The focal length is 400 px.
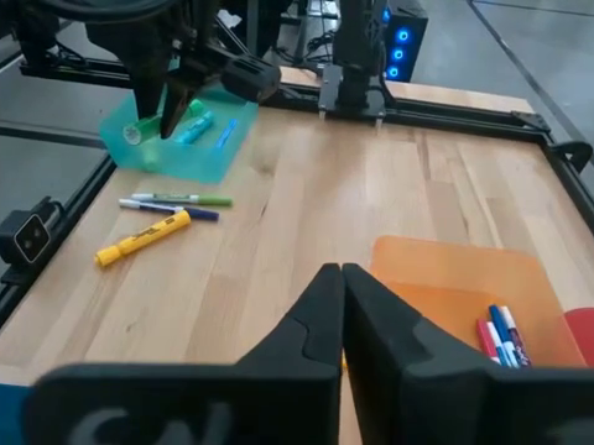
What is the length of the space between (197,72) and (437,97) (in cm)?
68.1

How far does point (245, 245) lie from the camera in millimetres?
515

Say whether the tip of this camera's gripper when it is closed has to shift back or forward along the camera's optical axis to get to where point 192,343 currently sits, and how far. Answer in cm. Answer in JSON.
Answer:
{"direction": "forward", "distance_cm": 30.4}

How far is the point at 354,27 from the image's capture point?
643 mm

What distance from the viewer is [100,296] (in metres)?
0.445

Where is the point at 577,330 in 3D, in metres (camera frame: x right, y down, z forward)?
(0.306, 0.118, 0.435)

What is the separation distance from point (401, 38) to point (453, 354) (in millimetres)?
3056

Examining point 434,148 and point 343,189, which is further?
point 434,148

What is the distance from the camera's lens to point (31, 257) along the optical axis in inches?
17.69

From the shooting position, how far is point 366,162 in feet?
2.200

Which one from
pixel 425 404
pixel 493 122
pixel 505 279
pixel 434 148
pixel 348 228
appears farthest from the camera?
pixel 493 122

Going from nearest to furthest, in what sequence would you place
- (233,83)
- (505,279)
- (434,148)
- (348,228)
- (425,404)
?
(425,404) → (233,83) → (505,279) → (348,228) → (434,148)

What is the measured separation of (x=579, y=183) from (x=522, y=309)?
33.0 centimetres

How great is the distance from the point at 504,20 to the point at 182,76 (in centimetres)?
513.6

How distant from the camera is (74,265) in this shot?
47.3 cm

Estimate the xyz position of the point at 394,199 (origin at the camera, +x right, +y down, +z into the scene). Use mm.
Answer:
(146, -34, 606)

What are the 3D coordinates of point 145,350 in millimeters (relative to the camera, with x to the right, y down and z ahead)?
(-151, 128, 403)

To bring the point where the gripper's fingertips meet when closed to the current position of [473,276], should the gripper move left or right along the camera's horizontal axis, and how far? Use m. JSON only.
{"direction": "right", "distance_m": 0.195}

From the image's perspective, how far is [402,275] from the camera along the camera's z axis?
475mm

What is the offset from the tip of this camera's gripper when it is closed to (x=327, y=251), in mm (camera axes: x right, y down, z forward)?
(28, 18, 410)

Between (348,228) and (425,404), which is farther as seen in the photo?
(348,228)

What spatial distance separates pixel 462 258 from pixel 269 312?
0.742ft

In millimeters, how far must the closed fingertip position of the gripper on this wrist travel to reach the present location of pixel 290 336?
44

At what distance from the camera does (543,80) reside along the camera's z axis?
324.1 cm

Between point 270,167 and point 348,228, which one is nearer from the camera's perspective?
point 348,228

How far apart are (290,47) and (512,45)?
2.345 metres

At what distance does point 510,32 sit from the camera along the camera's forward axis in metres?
4.081
